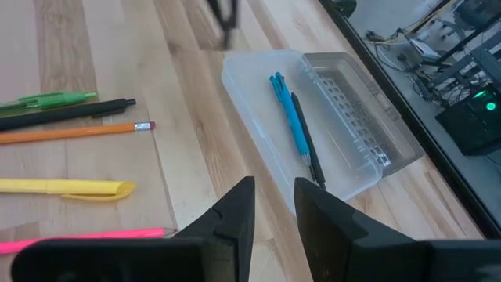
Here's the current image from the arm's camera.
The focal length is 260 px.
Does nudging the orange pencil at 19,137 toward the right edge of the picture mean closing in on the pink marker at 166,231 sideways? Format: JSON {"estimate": "yes"}
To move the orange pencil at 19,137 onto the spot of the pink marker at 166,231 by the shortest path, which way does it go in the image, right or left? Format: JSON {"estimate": "right"}
